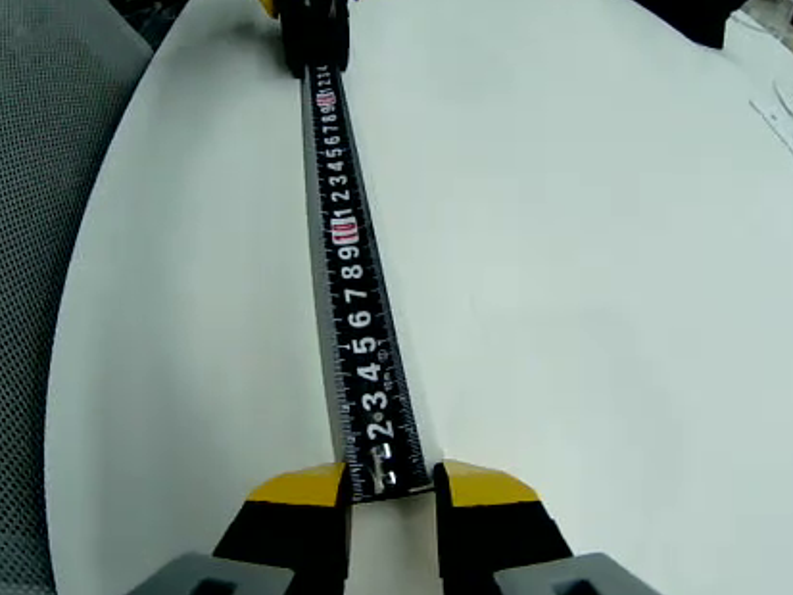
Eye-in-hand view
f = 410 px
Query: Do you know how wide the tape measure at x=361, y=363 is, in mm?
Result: I'd say 27 mm.
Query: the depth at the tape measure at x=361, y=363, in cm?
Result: 13.8 cm or so.
